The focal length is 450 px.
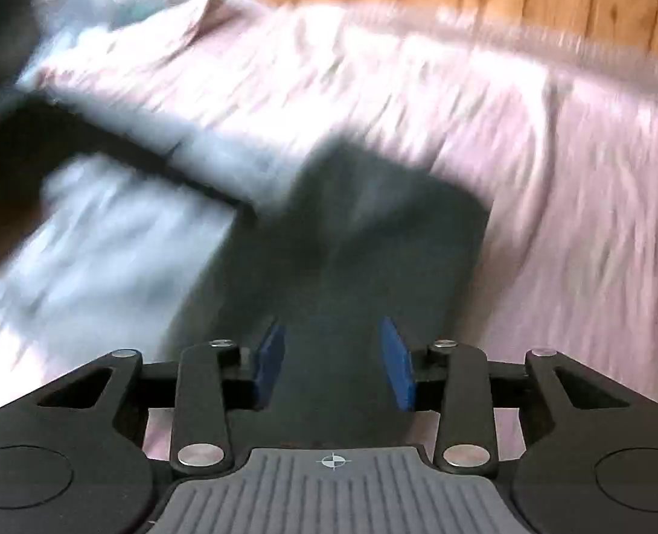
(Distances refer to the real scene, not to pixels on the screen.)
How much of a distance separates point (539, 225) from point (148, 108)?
536 millimetres

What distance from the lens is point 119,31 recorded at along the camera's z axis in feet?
2.254

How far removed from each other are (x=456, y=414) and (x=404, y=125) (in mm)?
471

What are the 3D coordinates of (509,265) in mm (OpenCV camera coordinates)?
(148, 0, 351)

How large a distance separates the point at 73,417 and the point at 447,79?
1.919ft

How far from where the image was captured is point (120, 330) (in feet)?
1.094

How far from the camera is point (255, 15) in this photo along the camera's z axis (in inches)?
26.42

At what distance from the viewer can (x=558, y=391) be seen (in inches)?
2.93

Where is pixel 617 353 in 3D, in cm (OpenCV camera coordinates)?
(21.5, 6.8, 28.3)

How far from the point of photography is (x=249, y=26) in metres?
0.667

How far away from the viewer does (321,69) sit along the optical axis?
23.76 inches

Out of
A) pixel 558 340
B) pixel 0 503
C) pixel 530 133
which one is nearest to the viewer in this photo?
pixel 0 503

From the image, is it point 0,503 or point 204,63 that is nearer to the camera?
point 0,503

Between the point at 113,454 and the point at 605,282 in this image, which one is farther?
the point at 605,282

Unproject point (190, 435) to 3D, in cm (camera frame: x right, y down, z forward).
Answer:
(-2.2, 2.7, 6.6)

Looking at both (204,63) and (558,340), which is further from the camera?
(204,63)

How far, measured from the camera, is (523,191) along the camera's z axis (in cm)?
41.2

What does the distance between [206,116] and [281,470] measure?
0.561m

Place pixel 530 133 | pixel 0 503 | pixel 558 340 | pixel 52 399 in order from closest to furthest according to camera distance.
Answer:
pixel 0 503 < pixel 52 399 < pixel 558 340 < pixel 530 133

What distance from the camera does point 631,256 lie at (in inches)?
13.53

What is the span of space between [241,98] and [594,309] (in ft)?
1.627

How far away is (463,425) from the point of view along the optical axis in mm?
69

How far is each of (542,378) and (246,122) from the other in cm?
51.1
